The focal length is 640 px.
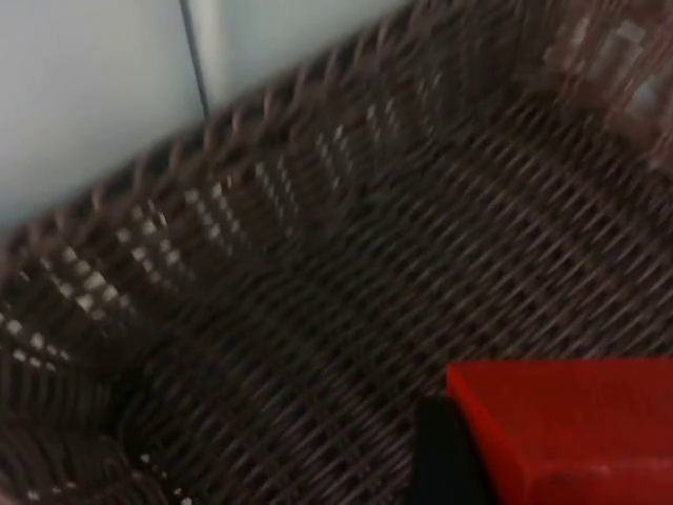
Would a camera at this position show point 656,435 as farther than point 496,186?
No

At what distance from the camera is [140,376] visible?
0.711 feet

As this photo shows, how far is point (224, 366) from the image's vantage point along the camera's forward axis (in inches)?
8.70

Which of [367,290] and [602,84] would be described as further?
[602,84]

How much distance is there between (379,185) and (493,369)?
14.3 cm

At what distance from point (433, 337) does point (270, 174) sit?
82 mm

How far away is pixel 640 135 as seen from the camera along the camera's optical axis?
0.853 ft

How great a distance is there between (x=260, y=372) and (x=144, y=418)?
0.040 metres

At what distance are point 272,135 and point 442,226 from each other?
0.082 m

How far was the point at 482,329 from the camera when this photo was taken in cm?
23.2

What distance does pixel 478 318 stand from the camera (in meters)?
0.234

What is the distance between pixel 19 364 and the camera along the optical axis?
177 mm

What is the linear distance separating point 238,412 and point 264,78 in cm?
13.9

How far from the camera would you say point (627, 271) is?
24.5cm

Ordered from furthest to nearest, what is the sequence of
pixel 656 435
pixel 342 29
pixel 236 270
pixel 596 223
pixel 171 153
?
1. pixel 342 29
2. pixel 596 223
3. pixel 236 270
4. pixel 171 153
5. pixel 656 435

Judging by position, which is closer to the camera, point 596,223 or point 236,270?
point 236,270

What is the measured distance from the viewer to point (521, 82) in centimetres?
26.9

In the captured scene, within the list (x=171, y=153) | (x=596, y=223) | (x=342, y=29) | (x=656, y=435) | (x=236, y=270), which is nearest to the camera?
(x=656, y=435)

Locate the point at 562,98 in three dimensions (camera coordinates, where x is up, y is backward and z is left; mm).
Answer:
(69, -269, -91)

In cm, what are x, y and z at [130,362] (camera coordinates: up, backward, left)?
(-3.3, -21.6, 7.0)

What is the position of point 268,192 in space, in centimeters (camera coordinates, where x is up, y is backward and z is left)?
(2.4, -21.4, 2.4)

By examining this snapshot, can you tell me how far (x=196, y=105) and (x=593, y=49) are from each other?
16.0cm

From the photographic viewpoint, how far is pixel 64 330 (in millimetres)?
191
